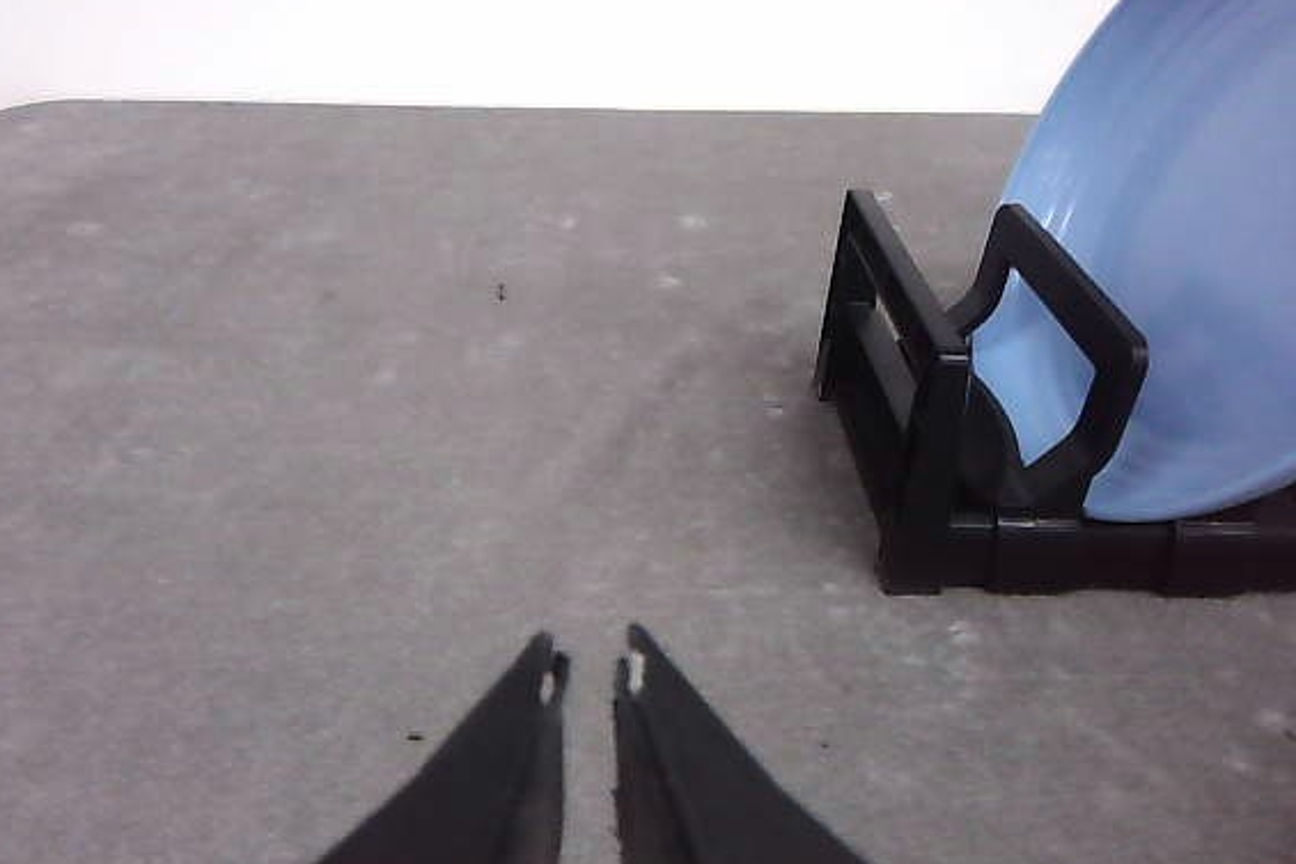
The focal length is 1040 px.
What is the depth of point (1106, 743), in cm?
26.0
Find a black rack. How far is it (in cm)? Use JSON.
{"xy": [966, 516], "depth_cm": 30.3}
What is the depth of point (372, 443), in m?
0.367
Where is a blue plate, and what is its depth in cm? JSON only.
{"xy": [1154, 163], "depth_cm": 35.7}
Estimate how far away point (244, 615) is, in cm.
29.4
